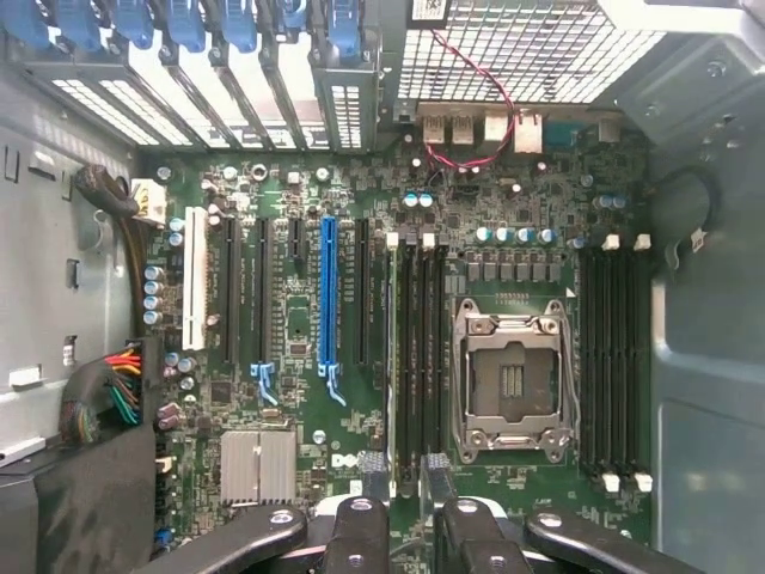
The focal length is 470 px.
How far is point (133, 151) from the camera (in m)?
0.29
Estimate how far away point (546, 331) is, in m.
0.29
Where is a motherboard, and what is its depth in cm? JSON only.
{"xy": [397, 305], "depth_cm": 29.6}
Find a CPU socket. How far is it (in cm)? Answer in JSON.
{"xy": [514, 400], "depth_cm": 29.6}
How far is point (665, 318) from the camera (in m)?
0.30
